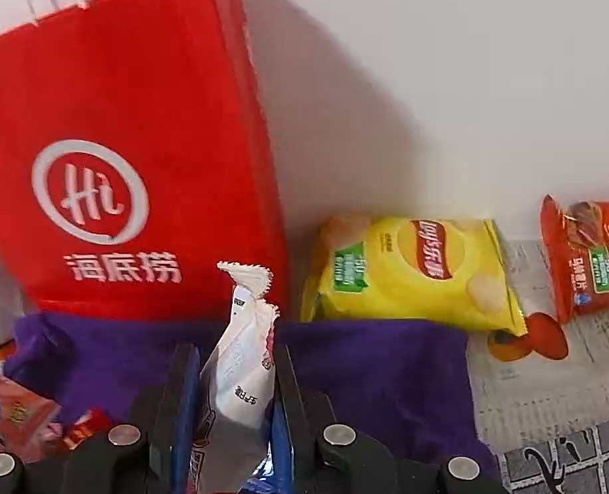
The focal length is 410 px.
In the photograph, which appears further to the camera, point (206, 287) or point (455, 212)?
point (455, 212)

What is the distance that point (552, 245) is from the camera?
0.35 metres

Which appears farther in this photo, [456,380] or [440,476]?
[456,380]

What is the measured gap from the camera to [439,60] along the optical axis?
0.29 m

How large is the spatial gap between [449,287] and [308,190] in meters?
0.15

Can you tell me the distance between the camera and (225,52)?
0.18m

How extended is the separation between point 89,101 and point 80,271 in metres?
0.15

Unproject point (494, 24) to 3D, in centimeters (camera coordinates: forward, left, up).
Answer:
(26.4, -15.7, 17.1)

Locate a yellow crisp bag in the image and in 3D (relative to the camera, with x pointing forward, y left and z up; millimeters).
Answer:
(415,273), at (321, -90, -20)

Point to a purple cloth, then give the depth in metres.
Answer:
(356, 372), 0.290 metres

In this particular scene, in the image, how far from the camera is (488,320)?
30.5 centimetres

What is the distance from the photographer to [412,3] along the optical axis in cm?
25.7

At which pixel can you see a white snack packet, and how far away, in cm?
(239, 386), 9.4 cm

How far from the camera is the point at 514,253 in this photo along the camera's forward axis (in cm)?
39.3

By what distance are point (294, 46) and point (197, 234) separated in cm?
15.7

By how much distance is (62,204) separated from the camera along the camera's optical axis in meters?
0.24

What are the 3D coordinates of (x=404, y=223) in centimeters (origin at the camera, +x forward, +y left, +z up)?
(35.8, -8.9, 2.1)

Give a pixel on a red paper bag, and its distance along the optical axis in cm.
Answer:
(117, 133), 20.8 cm

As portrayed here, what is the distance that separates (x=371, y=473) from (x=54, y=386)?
319mm

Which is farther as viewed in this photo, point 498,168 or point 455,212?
point 455,212

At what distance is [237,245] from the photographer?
0.856 feet
